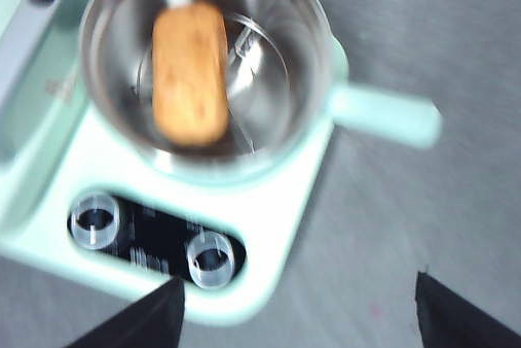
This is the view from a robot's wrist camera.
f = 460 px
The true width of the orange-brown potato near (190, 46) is 4.3 centimetres.
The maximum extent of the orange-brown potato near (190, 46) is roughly 8.9 centimetres.
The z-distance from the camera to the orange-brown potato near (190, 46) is 28.5 centimetres.
